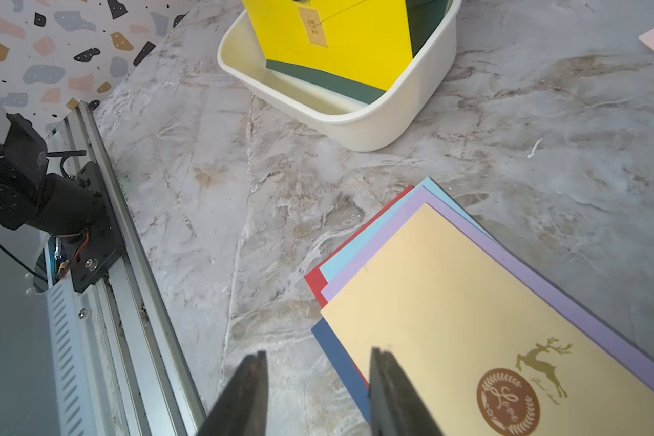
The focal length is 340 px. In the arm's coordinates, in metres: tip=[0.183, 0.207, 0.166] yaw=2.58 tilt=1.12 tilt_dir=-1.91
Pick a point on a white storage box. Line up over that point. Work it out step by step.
White storage box: pixel (364, 127)
Going straight down, the gripper lands at: (426, 404)
Error right in the image: about -0.009 m
Error up in the image: about 0.167 m
Image right, in the arm's axes = (cos(yaw), sin(yaw)) = (cos(2.58), sin(2.58)) = (-0.846, 0.533)
Image up, in the arm's axes = (-sin(yaw), cos(yaw)) = (-0.533, -0.846)
Move = error right * image right + error up * image up = -0.009 * (-0.846, 0.533) + 0.167 * (-0.533, -0.846) = (-0.081, -0.146) m
Target = tip + move = (0.183, 0.207) + (-0.081, -0.146) = (0.102, 0.061) m
Distance to move = sqrt((-0.081)^2 + (-0.146)^2) = 0.167 m
Lined up before moving (within 0.02 m)? 0.167 >= 0.02, so no
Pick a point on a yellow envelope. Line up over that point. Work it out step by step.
Yellow envelope: pixel (341, 33)
Going straight down, the gripper lands at: (426, 404)
Error right in the image: about -0.018 m
Error up in the image: about 0.257 m
Image right, in the arm's axes = (cos(yaw), sin(yaw)) = (cos(2.58), sin(2.58)) = (-0.846, 0.533)
Image up, in the arm's axes = (-sin(yaw), cos(yaw)) = (-0.533, -0.846)
Move = error right * image right + error up * image up = -0.018 * (-0.846, 0.533) + 0.257 * (-0.533, -0.846) = (-0.122, -0.227) m
Target = tip + move = (0.183, 0.207) + (-0.122, -0.227) = (0.061, -0.020) m
Distance to move = sqrt((-0.122)^2 + (-0.227)^2) = 0.258 m
Lined up before moving (within 0.02 m)? 0.258 >= 0.02, so no
